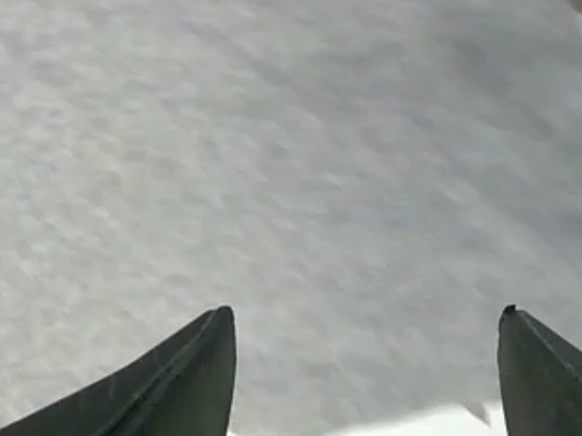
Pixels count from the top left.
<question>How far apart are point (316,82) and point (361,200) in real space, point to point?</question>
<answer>40 mm</answer>
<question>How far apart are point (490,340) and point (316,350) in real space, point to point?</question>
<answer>66 mm</answer>
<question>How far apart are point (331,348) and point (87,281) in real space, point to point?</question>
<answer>101 mm</answer>
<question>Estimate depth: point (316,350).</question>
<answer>269 mm</answer>
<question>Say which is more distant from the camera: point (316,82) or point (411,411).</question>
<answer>point (411,411)</answer>
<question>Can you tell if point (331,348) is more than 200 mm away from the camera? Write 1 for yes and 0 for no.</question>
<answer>1</answer>
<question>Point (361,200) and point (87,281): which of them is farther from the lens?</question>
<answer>point (87,281)</answer>
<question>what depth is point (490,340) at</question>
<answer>239 mm</answer>
